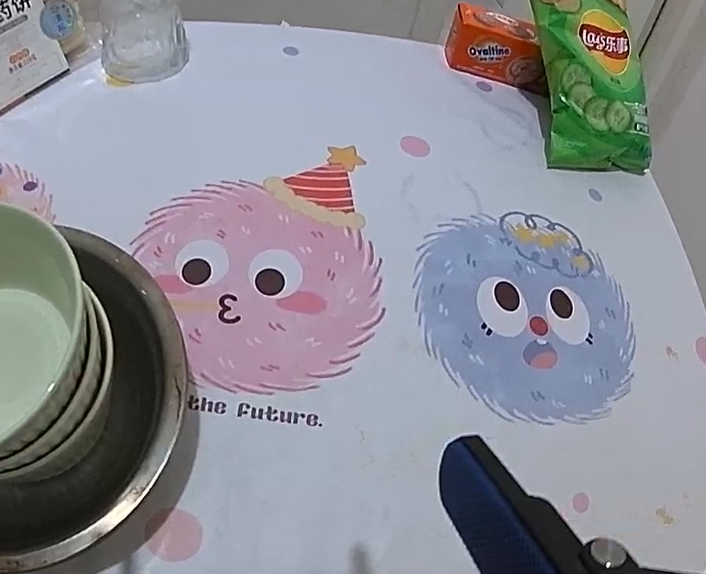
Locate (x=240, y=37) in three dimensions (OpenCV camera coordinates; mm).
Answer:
(-96, -238, 458)

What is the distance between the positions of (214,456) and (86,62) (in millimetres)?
367

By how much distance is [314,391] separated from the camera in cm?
28.8

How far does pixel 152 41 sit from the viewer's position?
14.90 inches

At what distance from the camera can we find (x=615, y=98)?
405mm

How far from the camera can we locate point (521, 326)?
0.340 m

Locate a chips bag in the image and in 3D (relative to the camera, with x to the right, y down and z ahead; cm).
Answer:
[590,66], at (21.5, -18.2, 39.7)

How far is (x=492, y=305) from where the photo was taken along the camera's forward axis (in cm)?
34.4

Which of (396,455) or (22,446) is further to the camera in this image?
(396,455)

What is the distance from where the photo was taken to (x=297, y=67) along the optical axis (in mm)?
443

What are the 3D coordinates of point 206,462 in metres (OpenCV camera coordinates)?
(-0.072, 0.091, 0.253)

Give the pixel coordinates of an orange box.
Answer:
[491,47]

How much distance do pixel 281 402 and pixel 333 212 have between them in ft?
0.457

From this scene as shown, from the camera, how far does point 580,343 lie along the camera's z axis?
343mm

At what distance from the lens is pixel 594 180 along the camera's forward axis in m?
0.441

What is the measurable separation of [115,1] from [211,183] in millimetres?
170

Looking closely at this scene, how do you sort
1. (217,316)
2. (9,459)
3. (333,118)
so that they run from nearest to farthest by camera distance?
1. (9,459)
2. (217,316)
3. (333,118)

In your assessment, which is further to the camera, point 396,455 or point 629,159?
point 629,159

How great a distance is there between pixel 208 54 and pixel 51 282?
0.309 m
